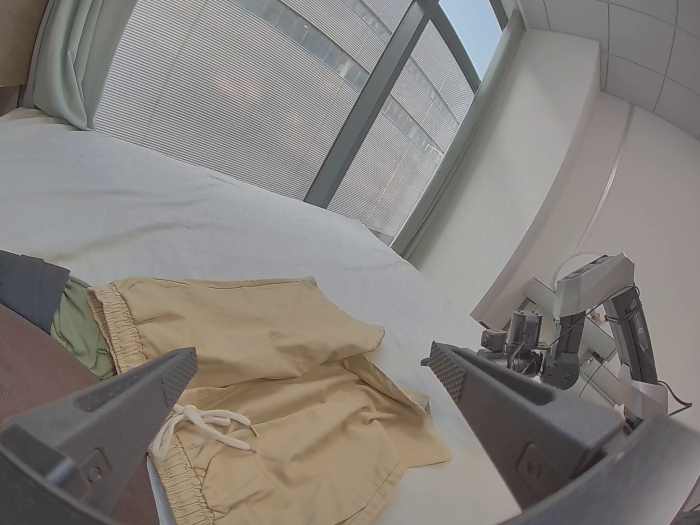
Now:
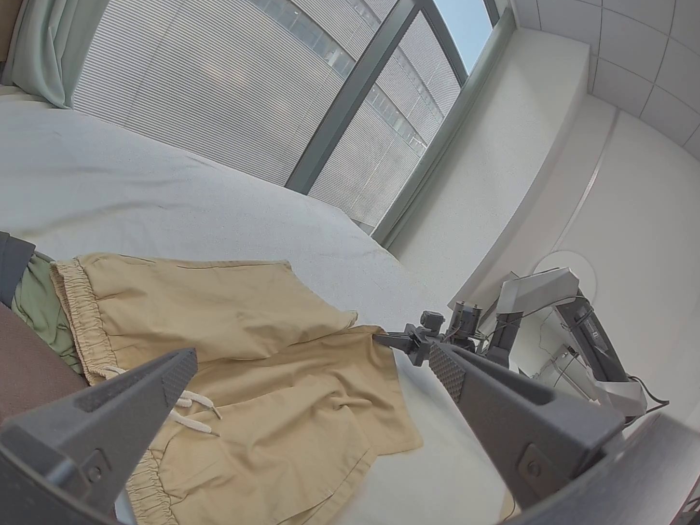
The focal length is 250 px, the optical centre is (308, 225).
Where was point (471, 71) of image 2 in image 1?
[484, 76]
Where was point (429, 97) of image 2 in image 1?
[442, 103]
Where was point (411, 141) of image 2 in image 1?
[426, 148]
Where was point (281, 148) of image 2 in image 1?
[300, 163]
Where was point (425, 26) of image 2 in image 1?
[435, 34]
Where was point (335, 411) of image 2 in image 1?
[366, 426]
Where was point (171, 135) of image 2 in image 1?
[192, 154]
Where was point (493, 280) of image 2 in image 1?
[516, 286]
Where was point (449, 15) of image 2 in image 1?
[458, 21]
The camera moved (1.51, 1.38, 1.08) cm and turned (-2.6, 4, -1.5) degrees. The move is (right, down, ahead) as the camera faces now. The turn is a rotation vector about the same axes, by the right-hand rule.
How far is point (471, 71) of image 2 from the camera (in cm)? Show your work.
Match in image 1: (484, 76)
Lens distortion: too large to triangulate
Depth ≈ 180.7 cm
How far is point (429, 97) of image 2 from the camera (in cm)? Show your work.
Match in image 1: (442, 103)
Lens distortion: too large to triangulate
Depth ≈ 177.6 cm
